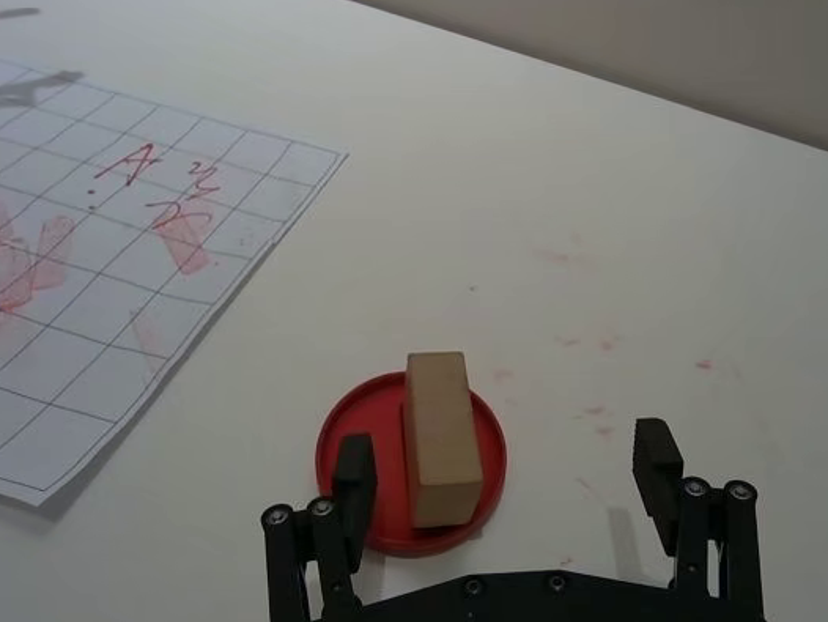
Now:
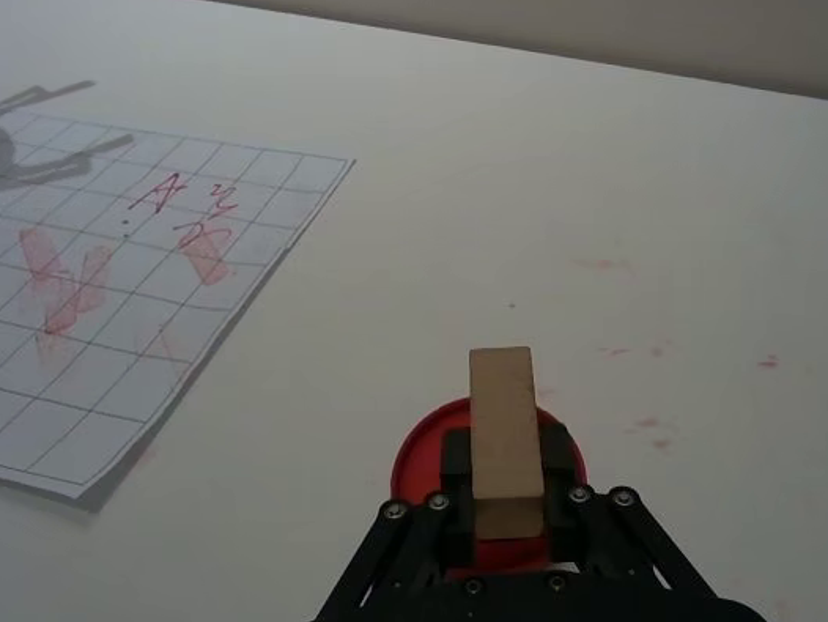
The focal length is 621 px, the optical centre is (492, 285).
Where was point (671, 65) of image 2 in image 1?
[632, 79]
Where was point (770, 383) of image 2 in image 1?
[704, 383]
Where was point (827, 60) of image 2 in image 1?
[773, 95]
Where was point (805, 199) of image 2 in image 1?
[744, 219]
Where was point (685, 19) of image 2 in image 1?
[651, 38]
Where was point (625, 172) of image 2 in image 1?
[585, 175]
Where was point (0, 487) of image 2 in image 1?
out of view
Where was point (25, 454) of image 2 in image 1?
out of view
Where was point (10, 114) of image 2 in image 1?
out of view
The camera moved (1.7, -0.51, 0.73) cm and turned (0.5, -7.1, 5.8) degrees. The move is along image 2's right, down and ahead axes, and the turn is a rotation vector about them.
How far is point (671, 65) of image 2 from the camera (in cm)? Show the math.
In image 1: (632, 79)
Lens distortion: small
Corrected for the turn = (632, 79) rotated by (-0.5, 7.1, -5.8) degrees = (693, 61)
Disparity in x = 693 - 671 = 22 px
Pixels from centre = 693 - 492 = 201 px
Depth = (focal length * move right - pixels from centre * move ahead) / disparity = (621 * 1.7 - 201 * 0.73) / 22 = (1055.7 - 146.73) / 22 = 908.97 / 22 = 41.3 cm
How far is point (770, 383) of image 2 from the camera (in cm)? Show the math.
In image 1: (704, 383)
Lens distortion: small
Corrected for the turn = (704, 383) rotated by (-0.5, 7.1, -5.8) degrees = (804, 367)
Disparity in x = 804 - 770 = 34 px
Pixels from centre = 804 - 492 = 312 px
Depth = (focal length * move right - pixels from centre * move ahead) / disparity = (621 * 1.7 - 312 * 0.73) / 34 = (1055.7 - 227.76) / 34 = 827.94 / 34 = 24.4 cm
